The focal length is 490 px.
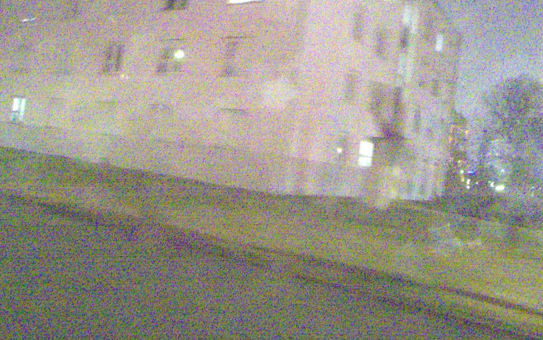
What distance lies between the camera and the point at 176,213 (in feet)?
32.5

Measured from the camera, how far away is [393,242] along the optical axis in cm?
985

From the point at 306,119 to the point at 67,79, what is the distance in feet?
43.3

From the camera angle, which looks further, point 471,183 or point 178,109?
point 471,183

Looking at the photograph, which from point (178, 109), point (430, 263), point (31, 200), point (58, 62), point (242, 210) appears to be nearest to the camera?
point (430, 263)

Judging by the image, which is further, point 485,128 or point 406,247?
point 485,128

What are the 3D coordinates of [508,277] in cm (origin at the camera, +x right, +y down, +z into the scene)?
(370, 161, 771)

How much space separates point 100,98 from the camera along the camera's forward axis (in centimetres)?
2318

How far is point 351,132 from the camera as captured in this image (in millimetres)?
22354

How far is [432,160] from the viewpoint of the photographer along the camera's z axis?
111 ft

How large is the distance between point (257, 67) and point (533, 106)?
59.8 m

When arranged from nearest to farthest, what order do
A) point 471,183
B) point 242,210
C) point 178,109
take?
point 242,210, point 178,109, point 471,183

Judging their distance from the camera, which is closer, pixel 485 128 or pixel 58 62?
pixel 58 62

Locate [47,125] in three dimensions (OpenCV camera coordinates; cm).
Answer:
(-1159, -222, 2544)

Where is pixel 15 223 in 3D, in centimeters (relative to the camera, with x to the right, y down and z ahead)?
(-406, 81, 785)

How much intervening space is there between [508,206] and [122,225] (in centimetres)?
1897

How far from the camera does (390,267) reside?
23.4 ft

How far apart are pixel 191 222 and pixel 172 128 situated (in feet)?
39.9

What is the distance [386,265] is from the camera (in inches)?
288

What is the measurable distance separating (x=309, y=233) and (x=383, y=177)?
8.38 metres

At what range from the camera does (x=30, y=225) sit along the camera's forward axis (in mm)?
7819

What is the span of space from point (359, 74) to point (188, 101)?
25.8 ft

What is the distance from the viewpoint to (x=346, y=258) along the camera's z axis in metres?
7.41
